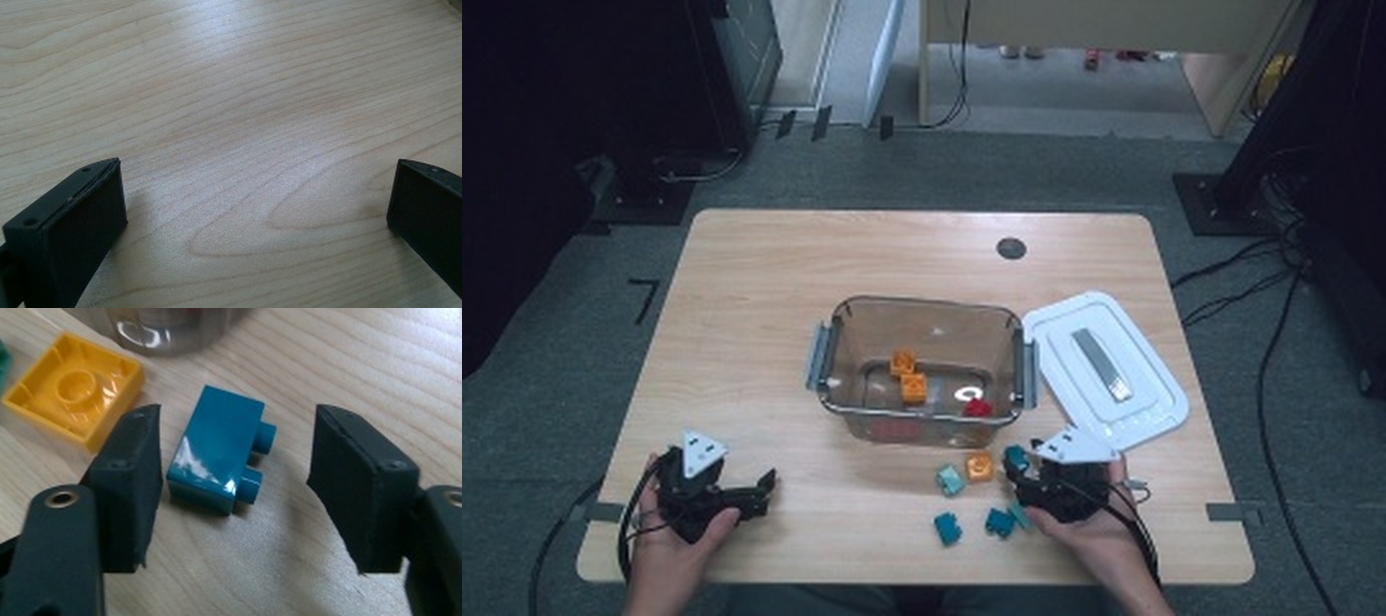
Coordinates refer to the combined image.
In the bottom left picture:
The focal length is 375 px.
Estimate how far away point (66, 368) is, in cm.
12.5
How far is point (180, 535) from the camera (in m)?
0.106
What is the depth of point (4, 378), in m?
0.132
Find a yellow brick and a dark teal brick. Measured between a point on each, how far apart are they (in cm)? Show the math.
Yellow brick: at (75, 388), depth ≈ 12.2 cm
Dark teal brick: at (217, 451), depth ≈ 10.2 cm
Offset in the image plane ≈ 5.0 cm
Depth offset = 12.2 - 10.2 = 2.0 cm
Distance = √(offset in the image plane² + depth offset²) = √(5.0² + 2.0²) = 5.4 cm
